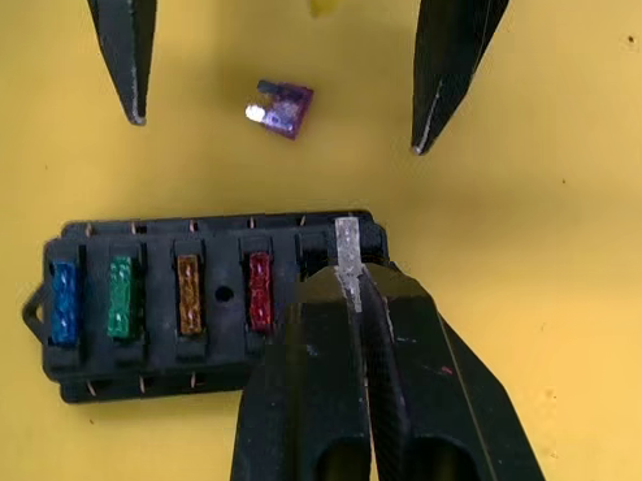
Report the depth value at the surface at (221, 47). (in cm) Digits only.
17.2
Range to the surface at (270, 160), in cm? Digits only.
16.7
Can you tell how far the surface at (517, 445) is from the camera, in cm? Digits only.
6.1
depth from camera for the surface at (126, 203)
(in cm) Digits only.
15.7
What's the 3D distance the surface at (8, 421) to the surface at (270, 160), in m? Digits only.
0.109
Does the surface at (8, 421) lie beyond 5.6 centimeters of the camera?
Yes.
